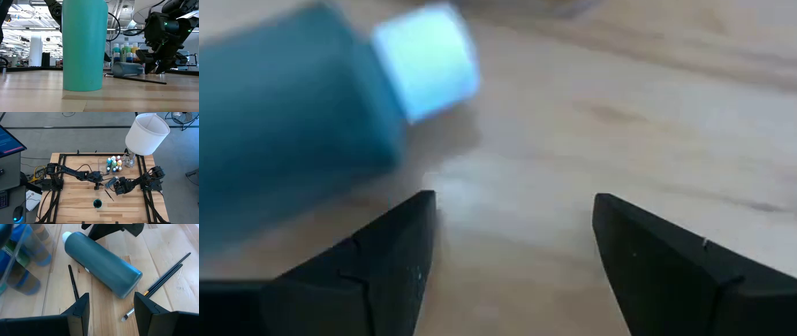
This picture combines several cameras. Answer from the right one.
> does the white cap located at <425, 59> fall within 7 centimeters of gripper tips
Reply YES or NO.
YES
